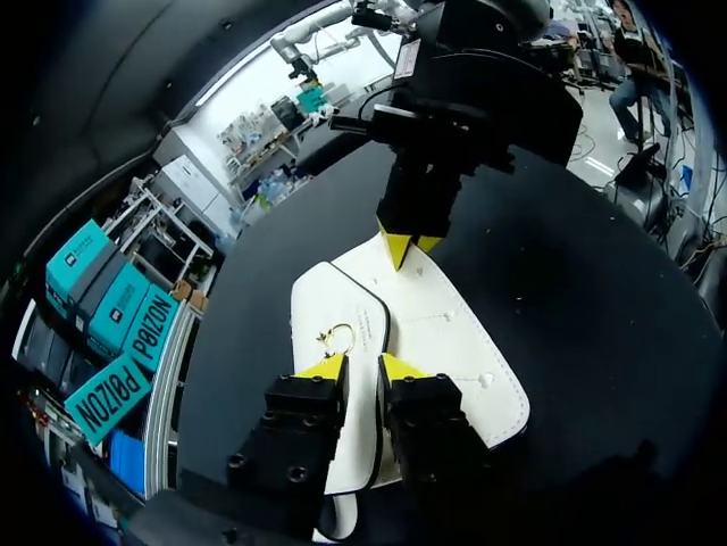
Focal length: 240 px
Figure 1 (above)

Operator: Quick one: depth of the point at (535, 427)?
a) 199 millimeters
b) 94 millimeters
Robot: b
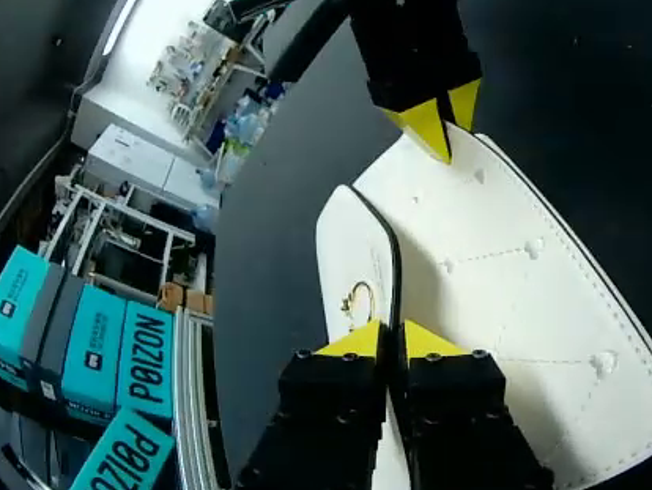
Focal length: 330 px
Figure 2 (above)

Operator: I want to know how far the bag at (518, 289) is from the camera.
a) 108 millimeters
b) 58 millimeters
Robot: a
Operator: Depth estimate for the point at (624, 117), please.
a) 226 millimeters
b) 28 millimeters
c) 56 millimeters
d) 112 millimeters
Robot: d
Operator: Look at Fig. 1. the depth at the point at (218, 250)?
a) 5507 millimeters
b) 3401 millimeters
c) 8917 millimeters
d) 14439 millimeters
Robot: b
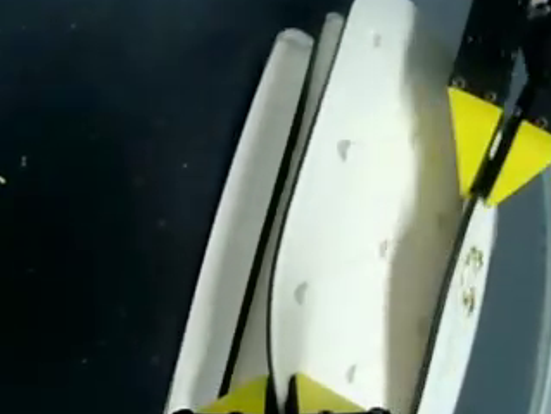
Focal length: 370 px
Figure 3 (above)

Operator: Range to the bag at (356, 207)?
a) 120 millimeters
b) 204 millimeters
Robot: a
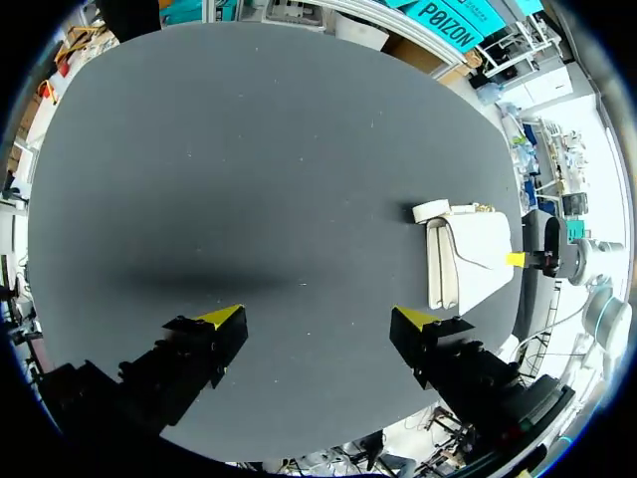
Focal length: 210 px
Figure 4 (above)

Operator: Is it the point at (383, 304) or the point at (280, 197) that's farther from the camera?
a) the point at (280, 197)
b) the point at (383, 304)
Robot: b
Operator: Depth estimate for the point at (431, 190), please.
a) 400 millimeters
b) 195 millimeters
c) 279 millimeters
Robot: c
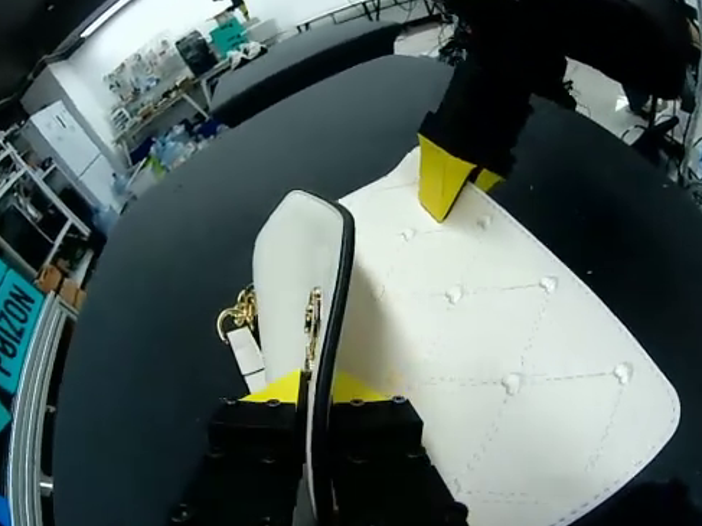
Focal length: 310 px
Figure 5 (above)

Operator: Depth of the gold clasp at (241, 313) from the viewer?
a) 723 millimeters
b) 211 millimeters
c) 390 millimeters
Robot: b
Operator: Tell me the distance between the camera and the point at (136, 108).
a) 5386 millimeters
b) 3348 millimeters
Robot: b
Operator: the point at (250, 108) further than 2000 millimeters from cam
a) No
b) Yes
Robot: a
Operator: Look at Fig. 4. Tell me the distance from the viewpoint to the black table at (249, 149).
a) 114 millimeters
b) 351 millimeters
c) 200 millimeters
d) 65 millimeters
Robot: c
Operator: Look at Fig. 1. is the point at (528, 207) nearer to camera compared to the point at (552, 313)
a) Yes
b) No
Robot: b
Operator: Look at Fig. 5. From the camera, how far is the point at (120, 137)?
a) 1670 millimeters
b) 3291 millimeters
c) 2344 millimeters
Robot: b
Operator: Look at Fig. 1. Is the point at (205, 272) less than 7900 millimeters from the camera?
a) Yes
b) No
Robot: a
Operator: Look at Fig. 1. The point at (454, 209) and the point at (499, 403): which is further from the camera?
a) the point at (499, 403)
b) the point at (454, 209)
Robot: b
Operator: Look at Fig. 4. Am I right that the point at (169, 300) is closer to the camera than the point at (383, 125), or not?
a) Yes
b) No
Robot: a
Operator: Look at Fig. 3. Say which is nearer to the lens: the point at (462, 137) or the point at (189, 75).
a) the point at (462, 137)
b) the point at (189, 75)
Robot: a
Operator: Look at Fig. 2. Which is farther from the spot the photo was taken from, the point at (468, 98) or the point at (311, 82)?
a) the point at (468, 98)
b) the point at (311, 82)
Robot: b
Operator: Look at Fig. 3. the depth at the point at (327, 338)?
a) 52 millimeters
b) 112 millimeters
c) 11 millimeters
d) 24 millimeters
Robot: b
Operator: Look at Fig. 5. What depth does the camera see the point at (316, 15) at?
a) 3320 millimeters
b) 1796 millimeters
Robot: a
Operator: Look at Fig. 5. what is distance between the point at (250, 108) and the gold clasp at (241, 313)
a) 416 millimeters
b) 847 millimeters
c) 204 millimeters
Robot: b
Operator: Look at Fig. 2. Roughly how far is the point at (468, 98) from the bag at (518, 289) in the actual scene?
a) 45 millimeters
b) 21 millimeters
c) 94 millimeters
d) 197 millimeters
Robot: c
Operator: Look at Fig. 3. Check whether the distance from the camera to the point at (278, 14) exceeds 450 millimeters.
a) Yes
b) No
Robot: b
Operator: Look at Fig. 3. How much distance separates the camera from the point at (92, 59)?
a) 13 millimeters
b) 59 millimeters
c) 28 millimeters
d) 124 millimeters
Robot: d
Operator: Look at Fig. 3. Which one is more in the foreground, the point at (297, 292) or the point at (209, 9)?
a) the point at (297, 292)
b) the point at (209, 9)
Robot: a
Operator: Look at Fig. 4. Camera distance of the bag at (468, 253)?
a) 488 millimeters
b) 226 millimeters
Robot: b
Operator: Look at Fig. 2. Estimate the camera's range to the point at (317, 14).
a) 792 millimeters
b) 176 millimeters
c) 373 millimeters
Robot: a
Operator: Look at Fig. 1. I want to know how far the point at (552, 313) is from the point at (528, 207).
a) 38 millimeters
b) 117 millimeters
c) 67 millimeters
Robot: b
